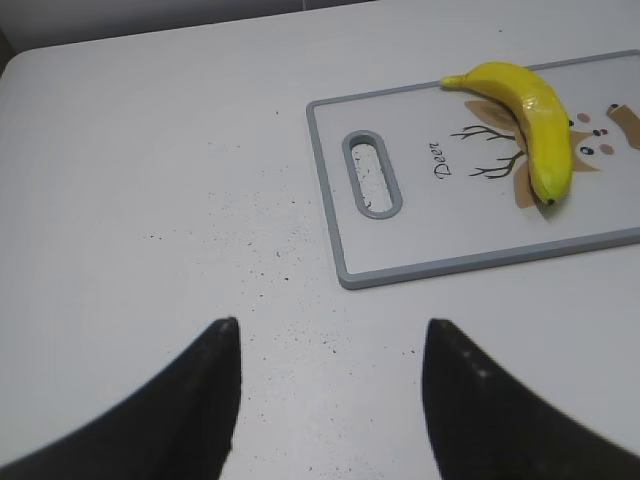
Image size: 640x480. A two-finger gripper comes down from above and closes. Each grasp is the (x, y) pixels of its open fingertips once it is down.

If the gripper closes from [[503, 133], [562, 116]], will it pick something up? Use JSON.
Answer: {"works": true}

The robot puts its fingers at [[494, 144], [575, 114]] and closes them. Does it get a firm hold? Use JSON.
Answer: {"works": true}

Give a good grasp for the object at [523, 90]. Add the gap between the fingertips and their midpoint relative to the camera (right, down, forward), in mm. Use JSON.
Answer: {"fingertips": [[494, 134], [573, 117]], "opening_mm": 76, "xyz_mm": [195, -89, 452]}

